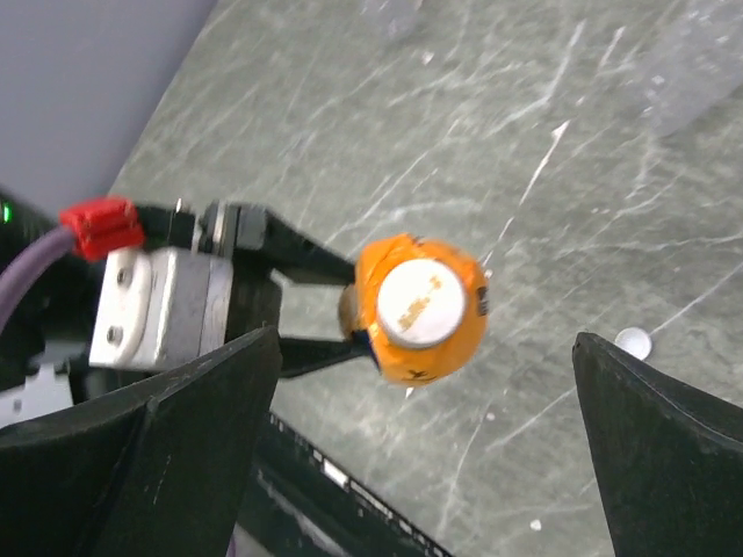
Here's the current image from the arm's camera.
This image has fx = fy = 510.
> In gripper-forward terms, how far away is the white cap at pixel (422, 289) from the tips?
I'd say 1.0 in.
